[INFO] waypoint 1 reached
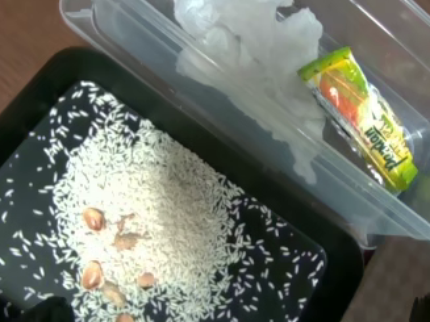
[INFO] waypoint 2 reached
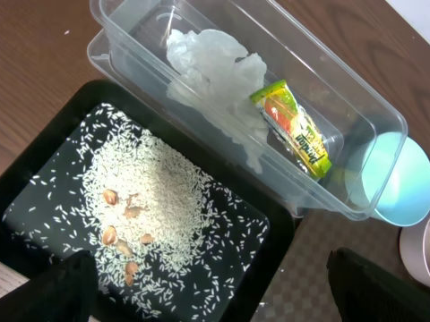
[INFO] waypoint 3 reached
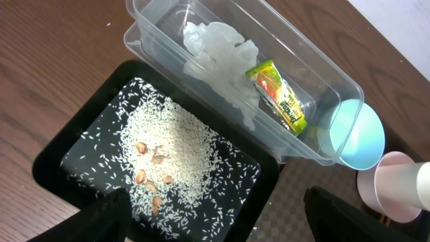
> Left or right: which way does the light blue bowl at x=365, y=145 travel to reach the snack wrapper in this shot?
left
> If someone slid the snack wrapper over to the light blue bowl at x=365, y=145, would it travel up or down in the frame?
down
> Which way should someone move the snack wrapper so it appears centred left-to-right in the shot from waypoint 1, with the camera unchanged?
left
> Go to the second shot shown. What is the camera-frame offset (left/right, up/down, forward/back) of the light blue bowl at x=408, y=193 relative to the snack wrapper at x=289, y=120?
right by 17.5 cm, down by 9.4 cm, forward by 3.7 cm
